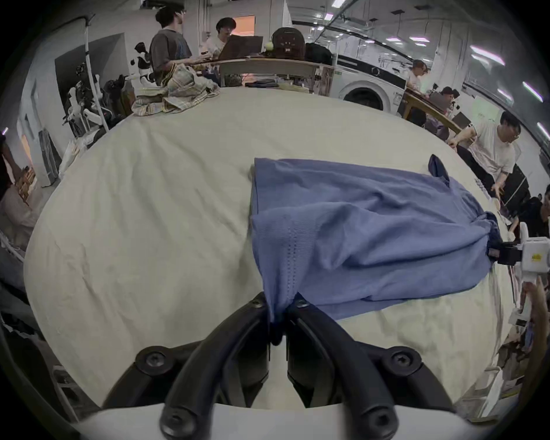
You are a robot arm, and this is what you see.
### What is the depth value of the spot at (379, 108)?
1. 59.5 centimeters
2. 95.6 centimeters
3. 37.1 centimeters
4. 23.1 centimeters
2

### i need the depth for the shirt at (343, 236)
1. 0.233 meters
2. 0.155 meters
2

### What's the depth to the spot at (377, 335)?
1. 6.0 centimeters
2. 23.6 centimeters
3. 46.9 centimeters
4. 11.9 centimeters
4

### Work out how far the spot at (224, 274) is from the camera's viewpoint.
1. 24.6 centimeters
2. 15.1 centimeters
2

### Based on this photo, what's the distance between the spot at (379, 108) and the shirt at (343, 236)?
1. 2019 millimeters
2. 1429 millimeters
2

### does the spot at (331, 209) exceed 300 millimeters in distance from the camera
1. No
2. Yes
1

